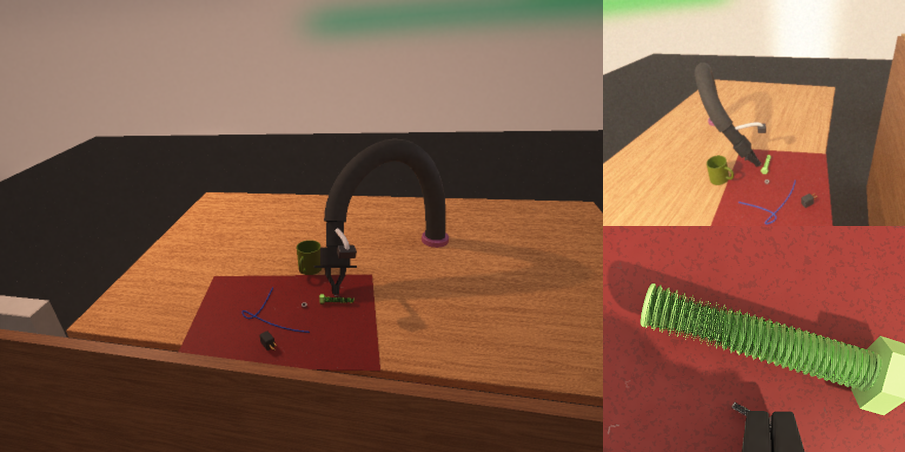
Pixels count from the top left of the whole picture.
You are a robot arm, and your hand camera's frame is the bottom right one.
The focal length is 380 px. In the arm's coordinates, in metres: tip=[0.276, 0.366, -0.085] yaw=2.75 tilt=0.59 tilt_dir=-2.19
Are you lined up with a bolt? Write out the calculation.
Bolt: at (792, 348)
Spot straight below the gripper: (767, 433)
Error right in the image ≈ 0.006 m
Error up in the image ≈ 0.033 m
Image right, in the arm's axes = (cos(yaw), sin(yaw)) = (cos(2.75), sin(2.75)) = (-0.924, 0.382)
Image up, in the arm's axes = (-sin(yaw), cos(yaw)) = (-0.382, -0.924)
Move = error right × image right + error up × image up = 0.006 × (-0.924, 0.382) + 0.033 × (-0.382, -0.924) = (-0.018, -0.028) m
Target = tip + move = (0.276, 0.366) + (-0.018, -0.028) = (0.258, 0.338) m
Distance to move = √((-0.018)² + (-0.028)²) = 0.033 m
Lined up (within 0.02 m)? 0.033 ≥ 0.02, so no
